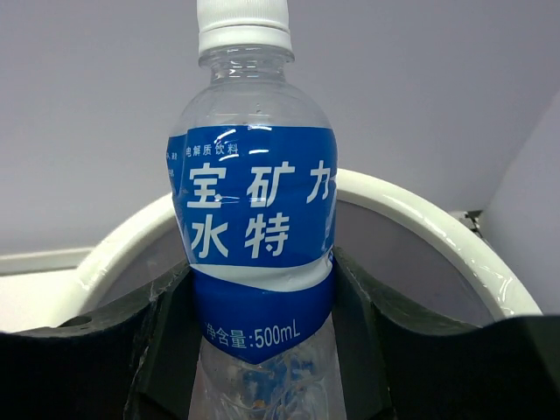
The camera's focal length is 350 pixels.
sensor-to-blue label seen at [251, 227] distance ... 9.1 cm
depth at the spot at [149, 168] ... 42.4 cm
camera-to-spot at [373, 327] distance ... 7.6 cm
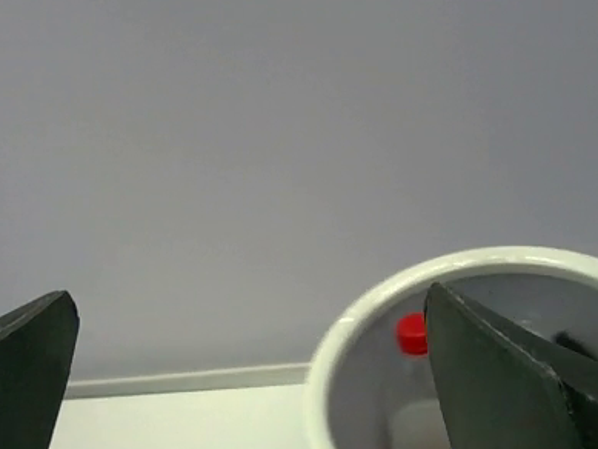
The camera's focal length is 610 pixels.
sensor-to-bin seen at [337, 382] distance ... 44.1 cm
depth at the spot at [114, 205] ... 74.2 cm
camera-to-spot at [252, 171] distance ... 67.4 cm
